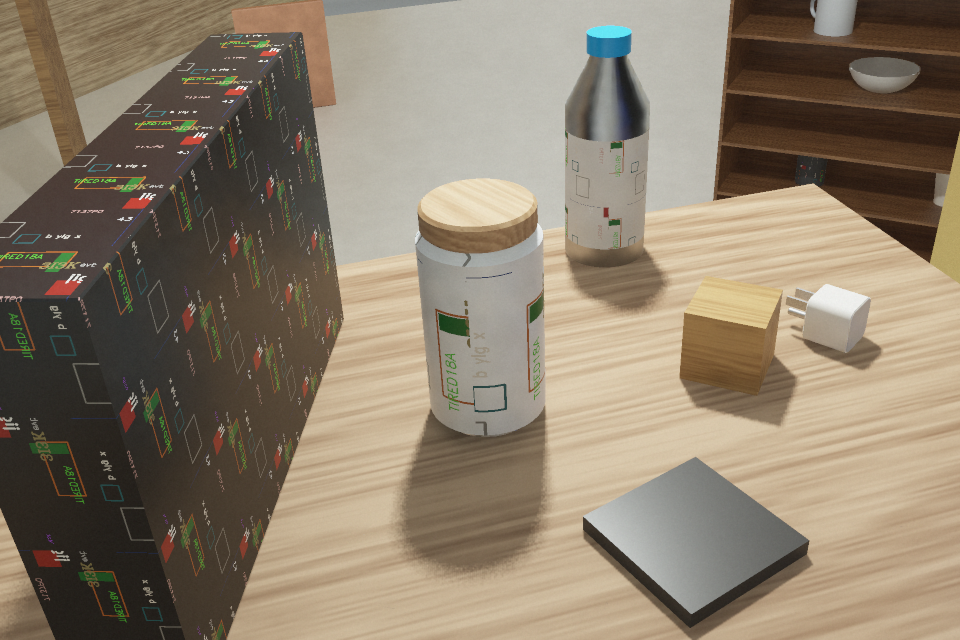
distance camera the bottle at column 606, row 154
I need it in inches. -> Looks like 25.9 in.
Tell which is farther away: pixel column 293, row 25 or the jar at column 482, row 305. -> Looks like pixel column 293, row 25.
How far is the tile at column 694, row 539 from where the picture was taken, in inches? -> It's roughly 18.0 in from the lens.
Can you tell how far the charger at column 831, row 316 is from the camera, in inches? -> 23.2 in or so.
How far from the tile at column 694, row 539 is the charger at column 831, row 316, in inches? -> Straight line: 8.0 in.
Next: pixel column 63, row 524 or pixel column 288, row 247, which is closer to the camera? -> Pixel column 63, row 524 is the nearer one.
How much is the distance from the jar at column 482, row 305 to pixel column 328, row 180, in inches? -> 104.7 in
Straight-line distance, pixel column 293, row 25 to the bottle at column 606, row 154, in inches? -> I get 121.5 in.
